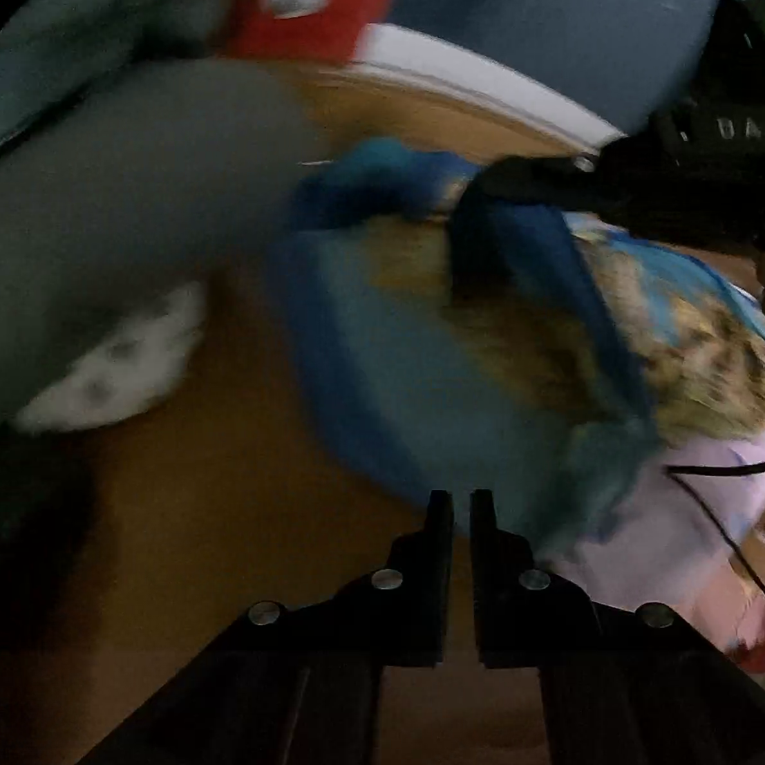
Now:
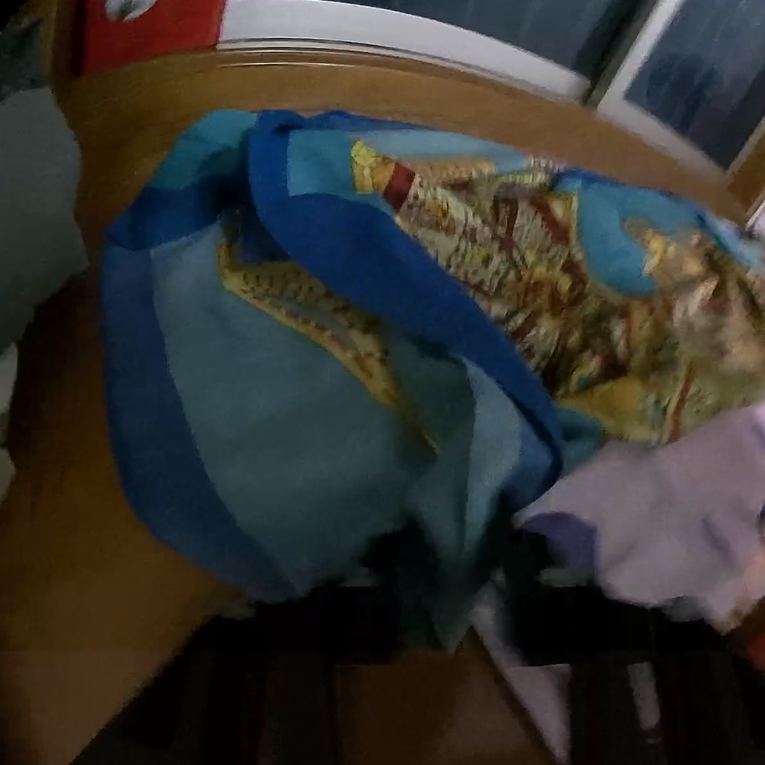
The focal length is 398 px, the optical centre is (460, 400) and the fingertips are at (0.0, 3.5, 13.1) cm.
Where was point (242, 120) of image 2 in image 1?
[402, 148]
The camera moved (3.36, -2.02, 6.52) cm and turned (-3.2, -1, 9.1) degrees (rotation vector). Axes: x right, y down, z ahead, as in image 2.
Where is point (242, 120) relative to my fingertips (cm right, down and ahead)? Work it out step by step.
Same point in image 1: (402, 148)
Lens distortion: too large to triangulate
Depth ≈ 14.9 cm
Right of the camera ≈ -11.7 cm
Down from the camera ≈ -15.0 cm
From the fingertips = (right, down, depth) − fingertips = (-11.7, -15.0, 14.9) − (0.0, 3.5, 13.1) = (-11.7, -18.5, 1.8) cm
Is that point where the fingertips would close? no
